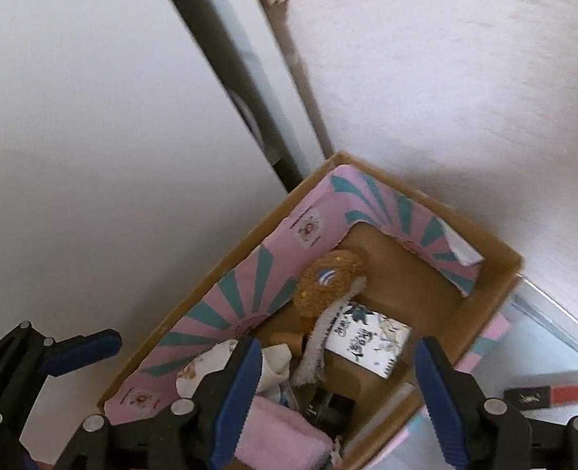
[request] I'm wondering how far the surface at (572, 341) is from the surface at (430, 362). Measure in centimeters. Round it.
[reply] Taking depth into account, the surface at (430, 362) and the surface at (572, 341) are 22 cm apart.
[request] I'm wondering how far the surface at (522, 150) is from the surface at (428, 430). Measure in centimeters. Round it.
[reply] Taking depth into account, the surface at (428, 430) and the surface at (522, 150) are 22 cm apart.
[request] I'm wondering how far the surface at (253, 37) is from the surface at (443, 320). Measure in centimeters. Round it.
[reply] Taking depth into account, the surface at (443, 320) and the surface at (253, 37) are 28 cm apart.
